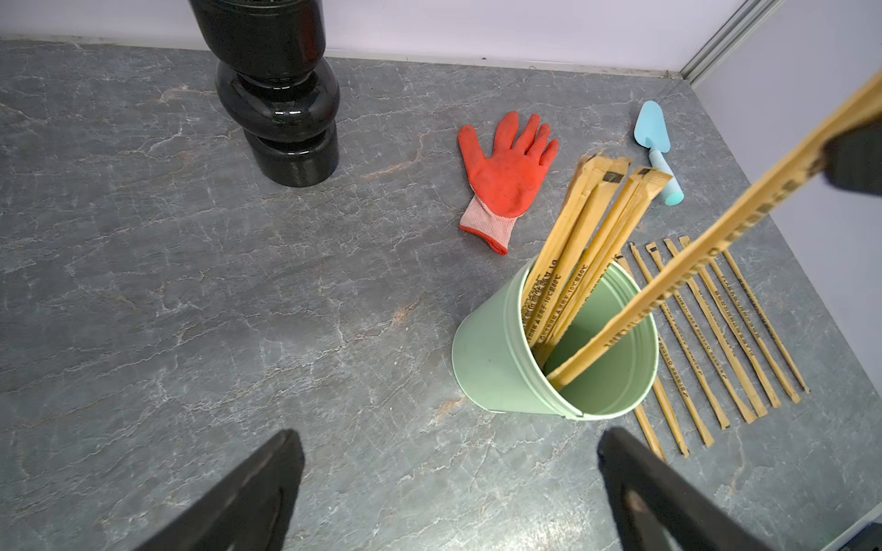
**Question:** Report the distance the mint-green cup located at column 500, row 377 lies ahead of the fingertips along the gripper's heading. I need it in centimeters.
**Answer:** 10.3

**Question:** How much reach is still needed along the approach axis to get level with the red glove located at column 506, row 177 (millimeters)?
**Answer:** 365

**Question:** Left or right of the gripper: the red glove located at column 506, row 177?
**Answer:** right

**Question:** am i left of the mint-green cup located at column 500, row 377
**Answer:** yes

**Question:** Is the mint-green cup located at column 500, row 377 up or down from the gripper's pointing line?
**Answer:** down

